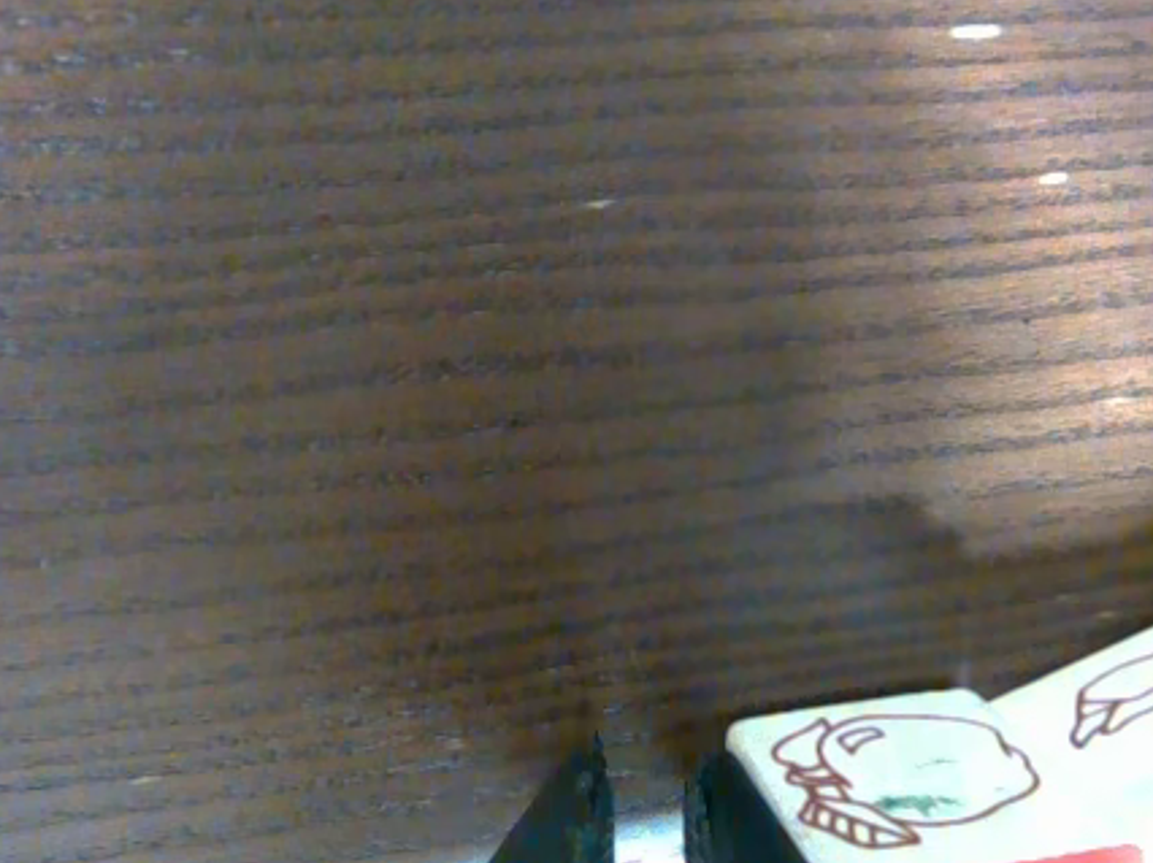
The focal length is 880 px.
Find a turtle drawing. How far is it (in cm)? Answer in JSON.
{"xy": [897, 775], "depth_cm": 8.4}
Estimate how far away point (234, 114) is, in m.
0.081
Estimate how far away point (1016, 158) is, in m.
0.095
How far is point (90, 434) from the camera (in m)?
0.083
